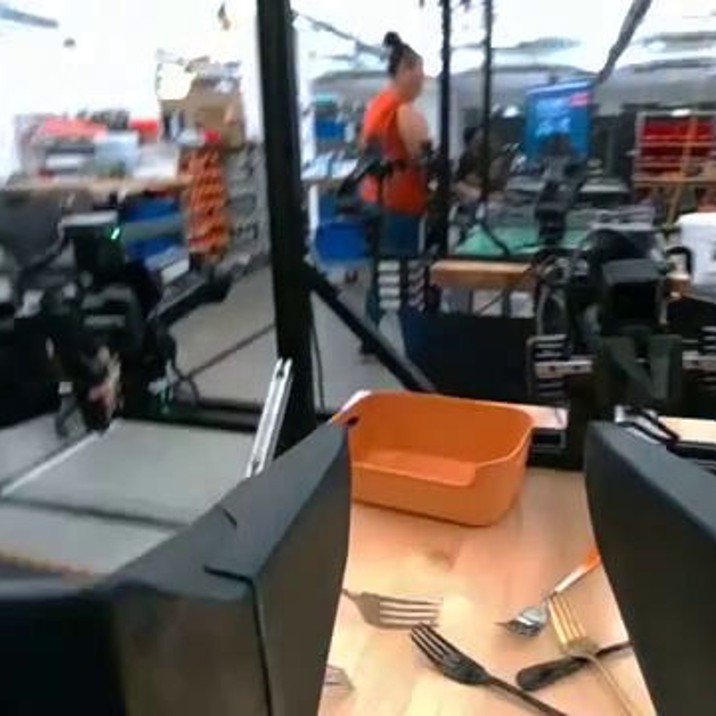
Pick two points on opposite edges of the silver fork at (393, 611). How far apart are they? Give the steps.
Real size ≈ 6.4 cm
Edges: (356, 607), (435, 617)
Apparent size = √((435 - 356)² + (617 - 607)²) = 80 px
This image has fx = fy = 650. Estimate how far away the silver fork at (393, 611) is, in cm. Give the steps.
Depth = focal length × real size / apparent size = 650 × 6.4 / 80 = 52.0 cm
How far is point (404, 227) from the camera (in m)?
2.530
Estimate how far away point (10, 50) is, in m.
3.577
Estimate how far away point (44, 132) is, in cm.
351.3
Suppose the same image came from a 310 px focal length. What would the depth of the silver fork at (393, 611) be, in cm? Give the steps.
Depth = focal length × real size / apparent size = 310 × 6.4 / 80 = 24.8 cm
